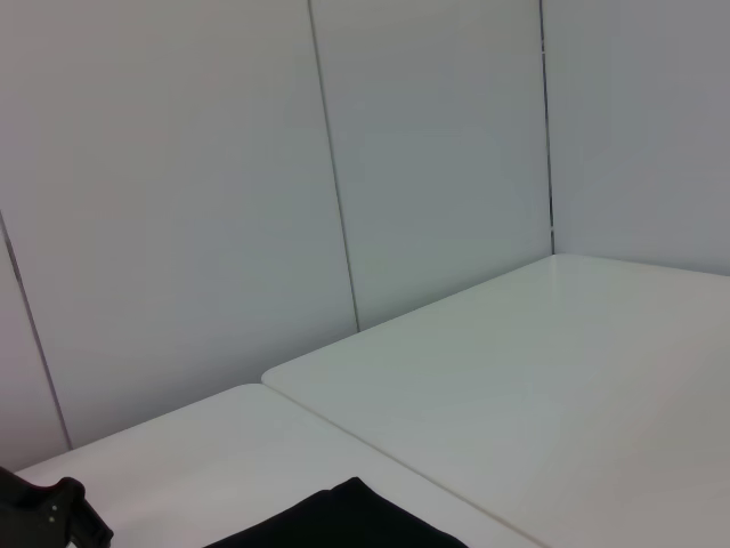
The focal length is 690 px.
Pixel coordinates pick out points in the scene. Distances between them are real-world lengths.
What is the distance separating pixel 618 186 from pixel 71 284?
2.535 feet

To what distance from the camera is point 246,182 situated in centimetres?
85.2

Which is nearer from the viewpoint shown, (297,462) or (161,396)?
(297,462)

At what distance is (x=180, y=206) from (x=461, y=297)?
0.436m

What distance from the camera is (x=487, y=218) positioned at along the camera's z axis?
3.555 ft

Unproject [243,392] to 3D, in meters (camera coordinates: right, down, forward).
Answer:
(-0.152, 0.137, 0.820)

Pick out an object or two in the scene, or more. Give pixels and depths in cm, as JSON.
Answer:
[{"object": "shirt", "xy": [342, 520], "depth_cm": 54.6}]

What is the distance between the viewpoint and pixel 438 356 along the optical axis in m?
0.836

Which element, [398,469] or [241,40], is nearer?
[398,469]

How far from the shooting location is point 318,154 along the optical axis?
35.32 inches

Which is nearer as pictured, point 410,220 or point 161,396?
point 161,396

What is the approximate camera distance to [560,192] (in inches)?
44.61

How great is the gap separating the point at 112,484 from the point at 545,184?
0.795 m

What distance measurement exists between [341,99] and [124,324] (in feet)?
1.273

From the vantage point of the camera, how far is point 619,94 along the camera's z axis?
1.004m

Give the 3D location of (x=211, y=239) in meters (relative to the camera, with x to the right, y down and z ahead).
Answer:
(-0.195, -0.045, 0.843)

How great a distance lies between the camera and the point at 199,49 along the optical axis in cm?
78.6

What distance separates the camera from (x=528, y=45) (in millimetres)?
1053
